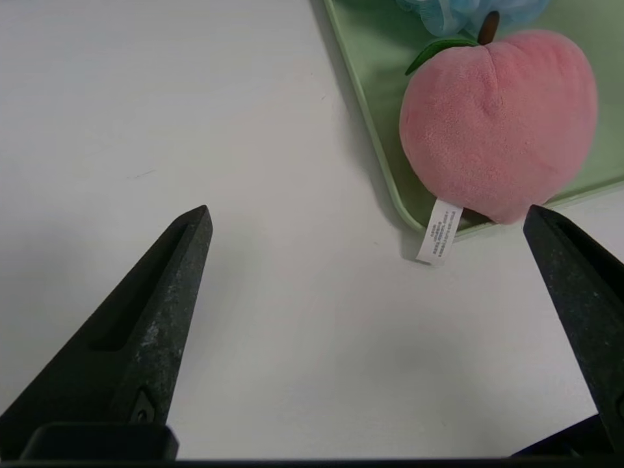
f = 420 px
camera-to-point (192,99) distance:
28cm
camera-to-point (89,114) distance:
27cm
camera-to-point (487,293) distance:
28cm
camera-to-peach at pixel (496,123) distance:
21cm
camera-to-point (277,60) distance:
29cm
camera-to-point (285,450) distance:
24cm
camera-to-point (393,160) distance:
29cm
depth of point (480,363):
27cm
